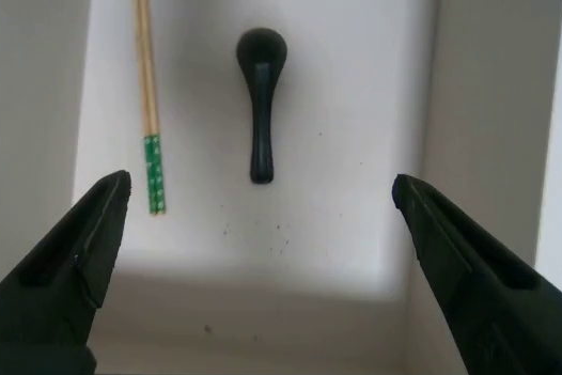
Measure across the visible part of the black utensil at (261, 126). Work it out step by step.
Actual size: about 14.3 cm
Edges: (261, 28), (261, 183)
Size in pixels = 183 - 28 = 155 px
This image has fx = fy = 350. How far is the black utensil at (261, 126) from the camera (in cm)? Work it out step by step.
Depth = focal length * actual size / size in pixels = 350 * 14.3 / 155 = 32.3 cm
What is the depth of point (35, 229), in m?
0.29
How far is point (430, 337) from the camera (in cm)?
27.2
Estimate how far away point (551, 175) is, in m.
0.18
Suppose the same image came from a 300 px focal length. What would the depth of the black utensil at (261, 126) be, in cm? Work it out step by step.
Depth = focal length * actual size / size in pixels = 300 * 14.3 / 155 = 27.7 cm
